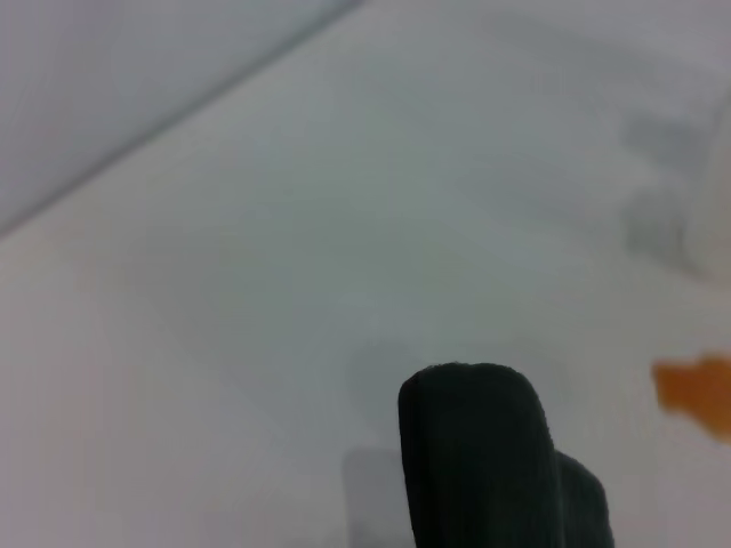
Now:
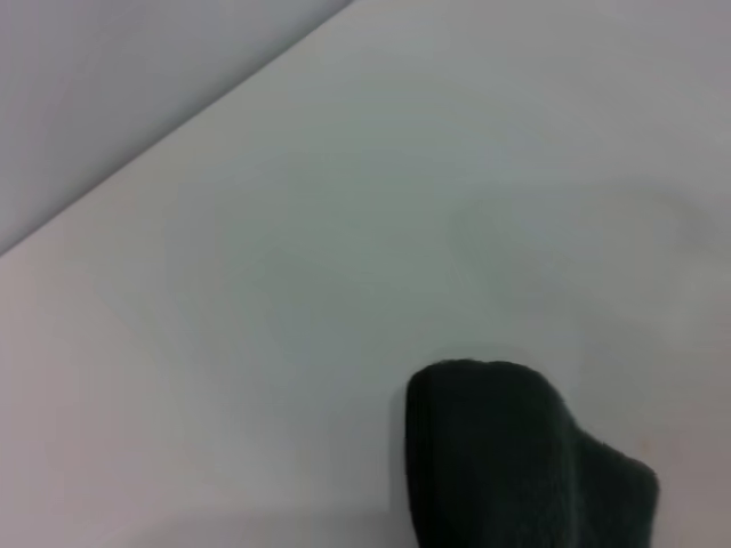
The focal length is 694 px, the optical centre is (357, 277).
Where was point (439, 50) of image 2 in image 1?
[351, 113]
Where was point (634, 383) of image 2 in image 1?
[500, 305]
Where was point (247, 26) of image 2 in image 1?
[206, 96]
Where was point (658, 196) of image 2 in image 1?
[509, 200]
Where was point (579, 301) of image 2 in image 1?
[460, 261]
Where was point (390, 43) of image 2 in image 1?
[314, 109]
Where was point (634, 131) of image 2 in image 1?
[491, 162]
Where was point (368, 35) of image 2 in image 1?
[298, 104]
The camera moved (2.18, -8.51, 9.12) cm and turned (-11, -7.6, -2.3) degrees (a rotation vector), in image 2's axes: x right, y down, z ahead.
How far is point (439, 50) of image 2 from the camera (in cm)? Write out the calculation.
Same point in image 1: (351, 113)
Lens distortion: small
Corrected for the turn = (351, 113) rotated by (11, 7.6, 2.3) degrees = (456, -37)
Parallax in y = -37 - 50 = -87 px
Pixels from centre = -37 - 277 = -314 px
Depth = (focal length * move down - pixels from centre * move ahead) / parallax = (694 * (-8.51) - (-314) * 9.12) / (-87) = (-5905.94 - (-2863.68)) / (-87) = -3042.26 / (-87) = 35.0 cm
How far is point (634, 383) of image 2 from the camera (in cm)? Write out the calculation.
Same point in image 1: (500, 305)
Lens distortion: small
Corrected for the turn = (500, 305) rotated by (11, 7.6, 2.3) degrees = (603, 177)
Parallax in y = 177 - 383 = -206 px
Pixels from centre = 177 - 277 = -100 px
Depth = (focal length * move down - pixels from centre * move ahead) / parallax = (694 * (-8.51) - (-100) * 9.12) / (-206) = (-5905.94 - (-912)) / (-206) = -4993.94 / (-206) = 24.2 cm
